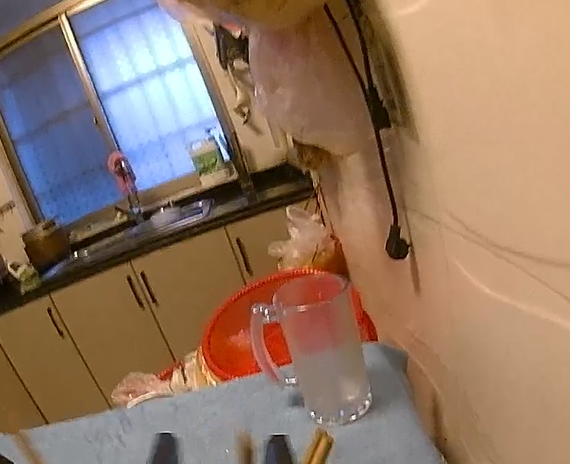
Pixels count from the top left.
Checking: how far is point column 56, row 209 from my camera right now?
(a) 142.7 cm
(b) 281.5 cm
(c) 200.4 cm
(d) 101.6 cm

c

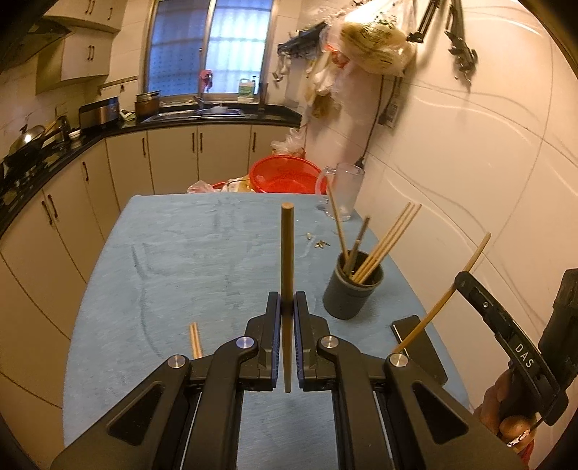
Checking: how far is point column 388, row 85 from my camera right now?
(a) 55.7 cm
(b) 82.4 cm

a

